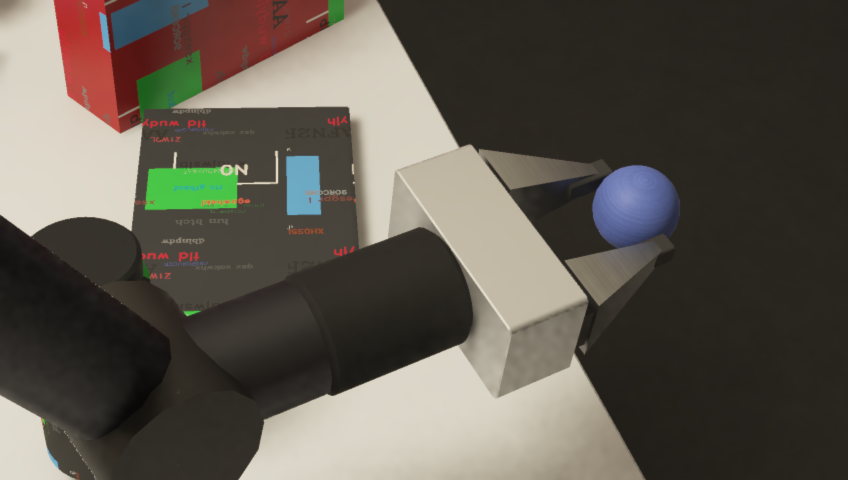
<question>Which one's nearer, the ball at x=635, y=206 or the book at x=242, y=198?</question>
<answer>ball</answer>
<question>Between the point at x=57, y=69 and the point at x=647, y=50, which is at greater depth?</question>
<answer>point at x=647, y=50</answer>
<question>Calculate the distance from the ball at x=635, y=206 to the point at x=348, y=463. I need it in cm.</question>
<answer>22.5</answer>
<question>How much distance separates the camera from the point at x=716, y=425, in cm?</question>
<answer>195.0</answer>
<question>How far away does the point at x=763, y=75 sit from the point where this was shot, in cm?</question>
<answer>257.0</answer>
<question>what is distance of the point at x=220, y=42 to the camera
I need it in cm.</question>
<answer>100.4</answer>
